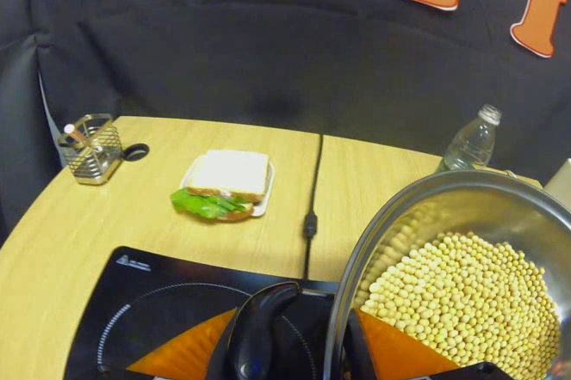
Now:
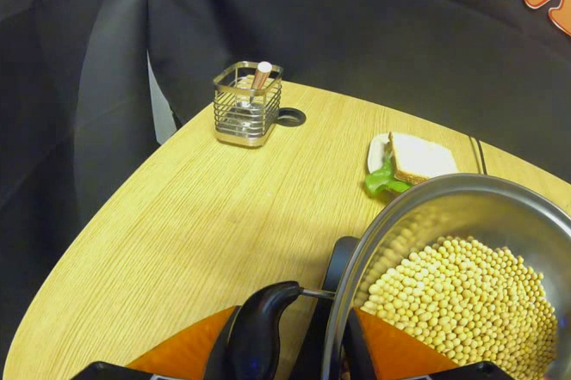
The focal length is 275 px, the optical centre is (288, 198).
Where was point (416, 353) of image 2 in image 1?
on the gripper
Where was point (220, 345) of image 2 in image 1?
on the gripper
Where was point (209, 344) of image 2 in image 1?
on the gripper
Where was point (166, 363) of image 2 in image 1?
on the gripper
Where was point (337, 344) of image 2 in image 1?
on the gripper
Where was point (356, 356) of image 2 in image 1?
on the gripper
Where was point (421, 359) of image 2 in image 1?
on the gripper
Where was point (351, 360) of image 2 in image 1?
on the gripper
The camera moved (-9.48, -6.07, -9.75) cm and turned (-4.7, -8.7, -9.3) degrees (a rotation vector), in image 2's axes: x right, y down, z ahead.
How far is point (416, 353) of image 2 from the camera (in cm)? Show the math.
In image 1: it moves with the camera, so can't triangulate
Depth: about 8.3 cm
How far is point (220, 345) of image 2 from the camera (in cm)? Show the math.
In image 1: it moves with the camera, so can't triangulate
Depth: about 9.6 cm
